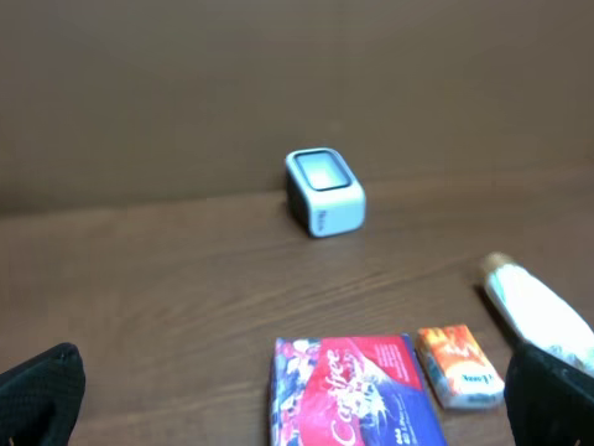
the small orange tissue packet near (465, 382) vertical alignment error from the gripper's centerline, hand camera (centimetres; use signs: + is up):
-20.3
required lateral move for the small orange tissue packet near (465, 382):
right
end effector to the white Pantene sachet near (548, 323) axial (centimetres):
23.5
sideways offset of the white Pantene sachet near (548, 323) from fingertips (centimetres; count right as positive):
25.4
